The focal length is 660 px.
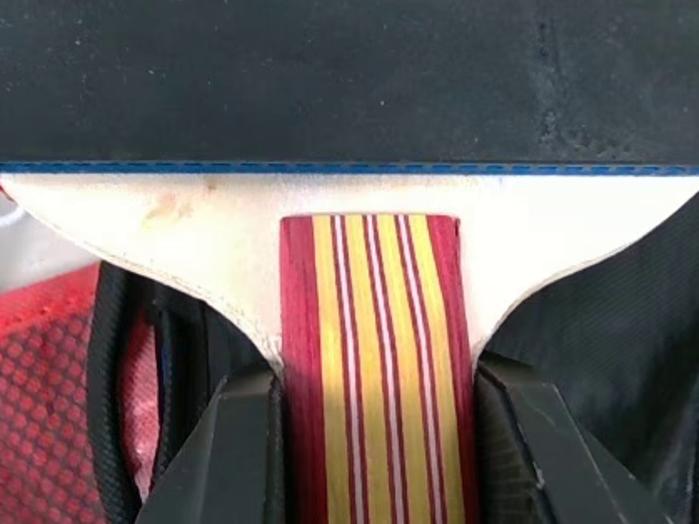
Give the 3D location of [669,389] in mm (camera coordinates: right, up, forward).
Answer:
(65, -26, 136)

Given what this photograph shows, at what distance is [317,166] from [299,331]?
0.025m

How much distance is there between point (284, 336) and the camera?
0.087 meters

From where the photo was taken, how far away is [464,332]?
0.287 ft

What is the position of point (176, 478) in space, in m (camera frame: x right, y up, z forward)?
(-0.018, -0.022, 0.065)

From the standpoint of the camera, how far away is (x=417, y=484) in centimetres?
7.6

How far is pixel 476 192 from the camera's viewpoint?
0.322 ft

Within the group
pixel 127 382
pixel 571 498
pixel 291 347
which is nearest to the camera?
pixel 571 498

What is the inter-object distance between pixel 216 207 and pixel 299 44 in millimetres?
27

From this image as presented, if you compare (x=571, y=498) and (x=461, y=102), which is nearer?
(x=571, y=498)

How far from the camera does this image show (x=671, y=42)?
0.105 m

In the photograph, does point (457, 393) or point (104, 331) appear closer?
point (457, 393)

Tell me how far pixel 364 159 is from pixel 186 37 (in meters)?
0.031

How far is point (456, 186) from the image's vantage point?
0.322 feet

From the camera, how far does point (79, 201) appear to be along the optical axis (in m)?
0.091

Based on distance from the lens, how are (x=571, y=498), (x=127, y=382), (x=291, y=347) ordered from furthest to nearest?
(x=127, y=382)
(x=291, y=347)
(x=571, y=498)

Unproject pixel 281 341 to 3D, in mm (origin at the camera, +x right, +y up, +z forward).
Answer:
(-9, -11, 88)

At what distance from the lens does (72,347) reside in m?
0.161

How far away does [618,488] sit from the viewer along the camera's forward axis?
0.215 ft

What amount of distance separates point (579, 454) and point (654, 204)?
0.048m

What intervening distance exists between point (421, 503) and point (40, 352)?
0.397 feet

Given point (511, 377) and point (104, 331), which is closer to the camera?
point (511, 377)
